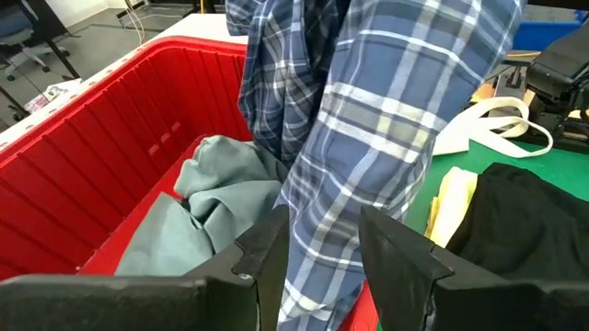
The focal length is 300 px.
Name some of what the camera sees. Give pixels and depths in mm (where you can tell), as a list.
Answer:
- plaid shirt [324, 230]
- grey-blue garment [221, 198]: 331 mm

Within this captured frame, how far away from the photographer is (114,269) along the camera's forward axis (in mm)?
421

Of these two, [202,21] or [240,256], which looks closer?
[240,256]

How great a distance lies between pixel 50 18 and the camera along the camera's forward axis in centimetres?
344.0

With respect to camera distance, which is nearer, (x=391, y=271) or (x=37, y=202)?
(x=391, y=271)

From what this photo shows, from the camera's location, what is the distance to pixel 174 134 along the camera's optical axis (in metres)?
0.541

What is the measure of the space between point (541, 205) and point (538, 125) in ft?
0.589

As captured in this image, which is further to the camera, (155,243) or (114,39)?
(114,39)

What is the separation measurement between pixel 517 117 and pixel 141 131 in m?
0.670

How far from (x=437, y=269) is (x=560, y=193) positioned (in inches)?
19.95

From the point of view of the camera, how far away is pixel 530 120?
0.534 meters

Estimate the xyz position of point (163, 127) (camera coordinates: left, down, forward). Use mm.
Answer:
(232, -71, 515)

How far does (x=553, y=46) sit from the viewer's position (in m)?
0.456

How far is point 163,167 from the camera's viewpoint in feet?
1.747

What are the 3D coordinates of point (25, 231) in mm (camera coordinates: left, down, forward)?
(322, 75, 350)

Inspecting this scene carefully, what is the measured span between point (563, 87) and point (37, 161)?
716 mm

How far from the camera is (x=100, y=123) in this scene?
40.6cm

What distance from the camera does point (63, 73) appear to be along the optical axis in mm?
2886
